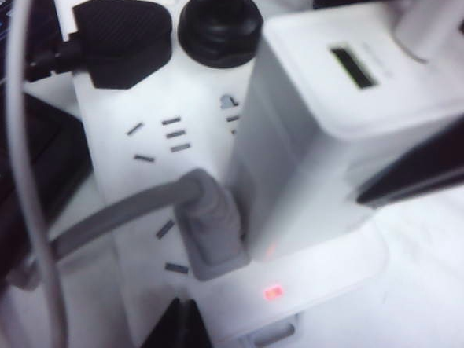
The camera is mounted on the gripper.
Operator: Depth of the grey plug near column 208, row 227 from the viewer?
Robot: 94mm
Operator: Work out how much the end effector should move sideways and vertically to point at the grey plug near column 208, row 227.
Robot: 6mm right, 18mm up
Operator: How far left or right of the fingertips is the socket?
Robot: 8mm left
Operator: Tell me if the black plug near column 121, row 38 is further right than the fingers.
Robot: No
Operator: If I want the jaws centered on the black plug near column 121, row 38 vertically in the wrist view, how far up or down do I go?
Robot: 54mm up
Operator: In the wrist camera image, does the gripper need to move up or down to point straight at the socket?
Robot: Up
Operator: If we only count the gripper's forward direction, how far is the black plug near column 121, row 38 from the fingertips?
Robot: 77mm
